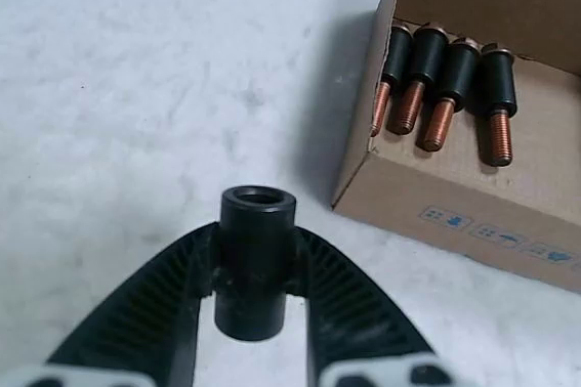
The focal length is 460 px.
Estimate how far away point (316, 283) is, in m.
0.108
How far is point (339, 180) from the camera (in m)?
0.213
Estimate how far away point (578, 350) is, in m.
0.196
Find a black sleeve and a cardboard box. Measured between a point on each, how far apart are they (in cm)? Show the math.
Black sleeve: pixel (254, 256), depth ≈ 12.3 cm
Cardboard box: pixel (384, 183), depth ≈ 18.1 cm
Difference in the image plane ≈ 5.1 cm
Depth difference = 18.1 - 12.3 = 5.8 cm
Straight-line distance = √(difference in the image plane² + depth difference²) = √(5.1² + 5.8²) = 7.7 cm
